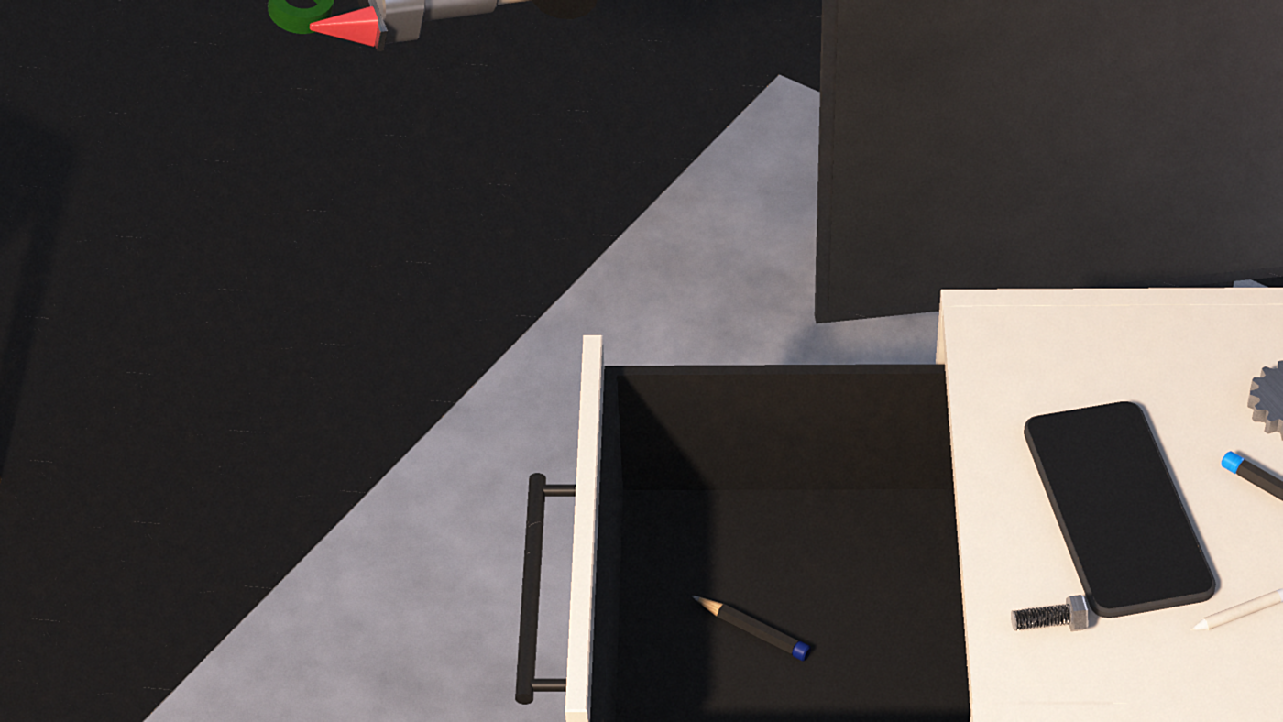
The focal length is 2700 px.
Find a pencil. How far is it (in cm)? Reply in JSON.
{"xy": [757, 629], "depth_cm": 168.9}
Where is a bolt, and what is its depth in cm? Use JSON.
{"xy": [1053, 616], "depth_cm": 149.1}
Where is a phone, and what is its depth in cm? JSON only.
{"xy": [1118, 509], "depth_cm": 154.7}
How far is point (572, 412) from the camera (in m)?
2.067
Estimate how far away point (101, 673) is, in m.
2.687
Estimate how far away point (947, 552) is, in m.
1.738
